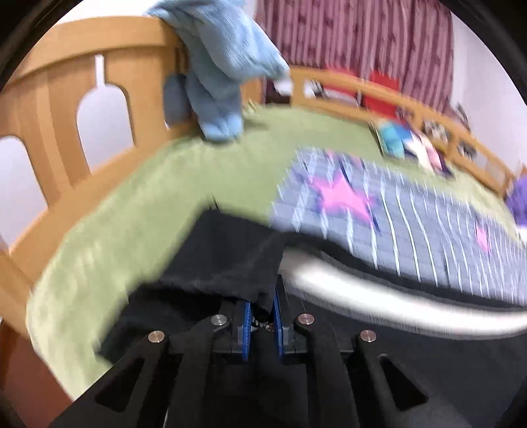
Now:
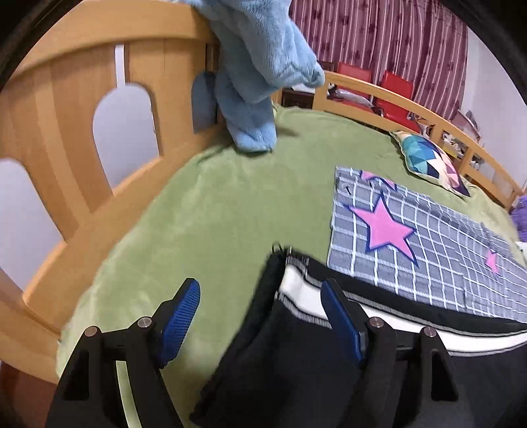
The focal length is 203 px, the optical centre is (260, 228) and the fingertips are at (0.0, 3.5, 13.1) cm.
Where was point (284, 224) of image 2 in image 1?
[233, 193]
